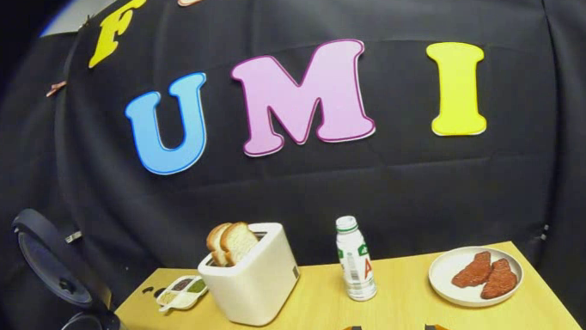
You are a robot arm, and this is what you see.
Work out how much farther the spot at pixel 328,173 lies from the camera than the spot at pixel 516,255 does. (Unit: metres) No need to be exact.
0.30 m behind.
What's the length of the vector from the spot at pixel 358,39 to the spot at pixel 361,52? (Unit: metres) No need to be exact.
Roughly 0.05 m.
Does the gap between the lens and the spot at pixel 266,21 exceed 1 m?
No
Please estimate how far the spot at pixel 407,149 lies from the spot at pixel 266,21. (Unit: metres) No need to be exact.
Estimated: 0.60 m.
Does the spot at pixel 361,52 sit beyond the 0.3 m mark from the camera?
Yes
